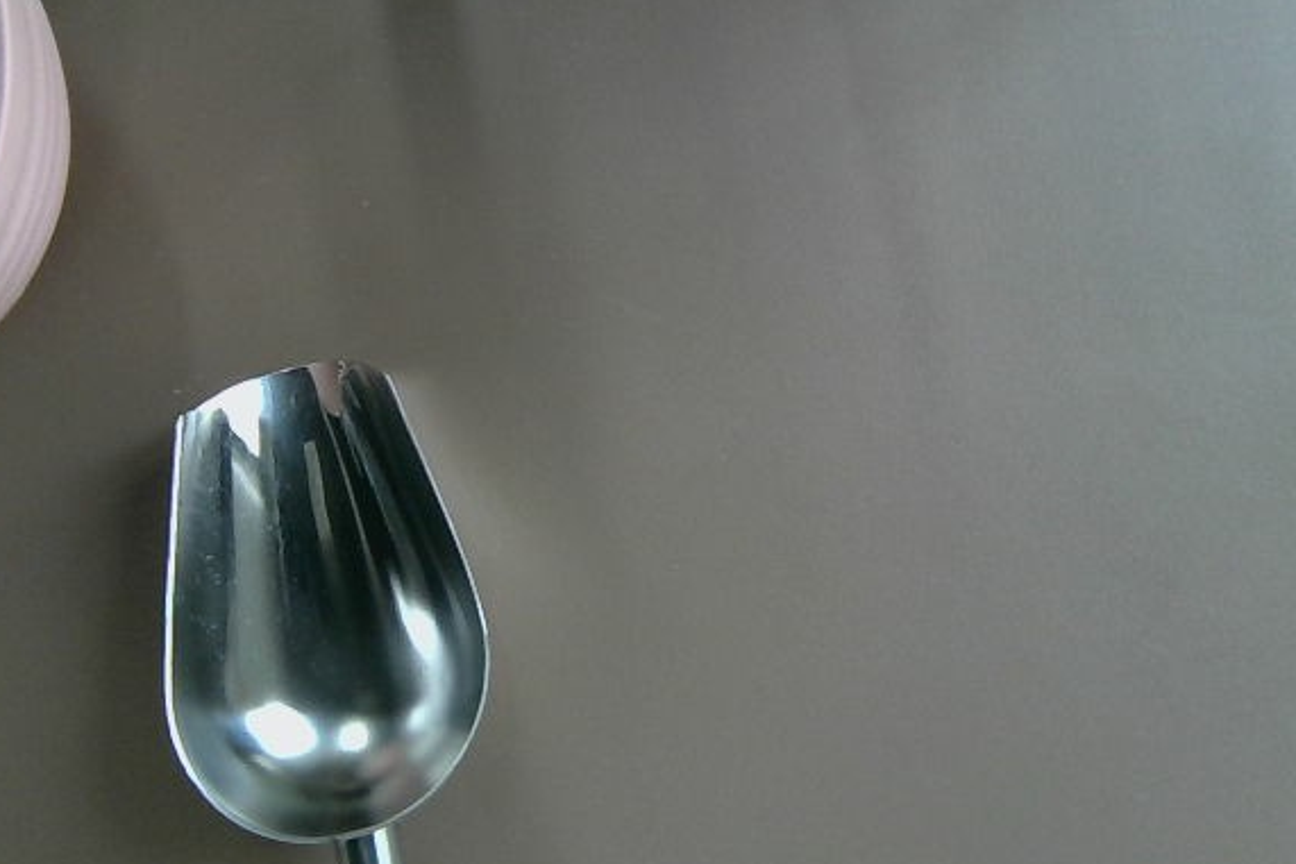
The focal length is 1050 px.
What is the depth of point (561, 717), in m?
0.350
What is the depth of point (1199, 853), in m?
0.349
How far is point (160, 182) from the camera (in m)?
0.356
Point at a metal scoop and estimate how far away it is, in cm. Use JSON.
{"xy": [323, 617], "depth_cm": 33.4}
